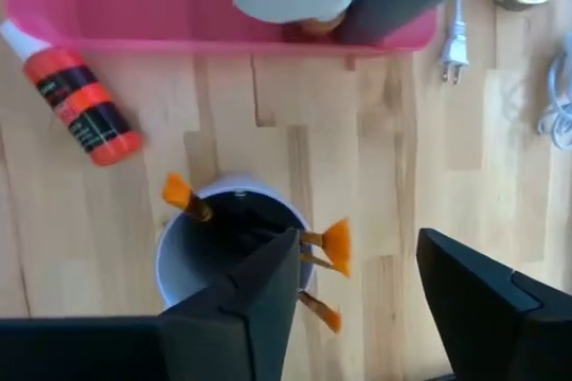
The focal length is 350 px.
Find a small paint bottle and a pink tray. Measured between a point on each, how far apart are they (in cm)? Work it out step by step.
Small paint bottle: pixel (56, 70), depth: about 21.5 cm
Pink tray: pixel (200, 25), depth: about 26.1 cm
Offset across the image: about 8.8 cm
Depth offset = 26.1 - 21.5 = 4.6 cm
Total distance = sqrt(offset across the image^2 + depth offset^2) = sqrt(8.8^2 + 4.6^2) = 9.9 cm
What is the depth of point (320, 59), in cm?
28.9
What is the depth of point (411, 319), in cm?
35.4
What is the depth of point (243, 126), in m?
0.282
